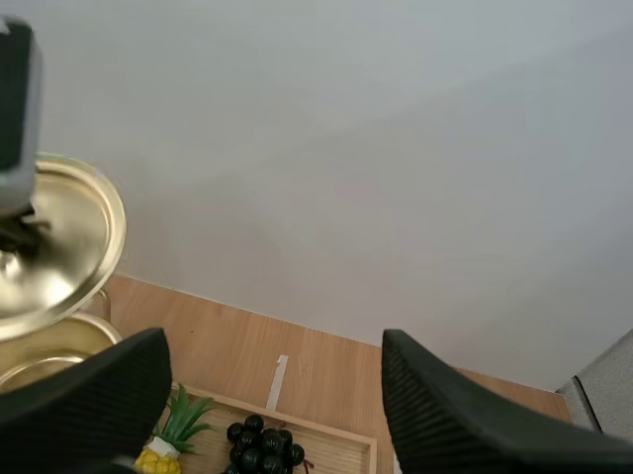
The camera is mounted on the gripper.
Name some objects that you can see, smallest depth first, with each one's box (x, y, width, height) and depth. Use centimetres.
yellow toy pineapple: [134, 384, 79, 90]; 35.1 cm
gold metal pot: [0, 312, 122, 81]; 42.3 cm
wooden tray: [179, 387, 198, 87]; 43.9 cm

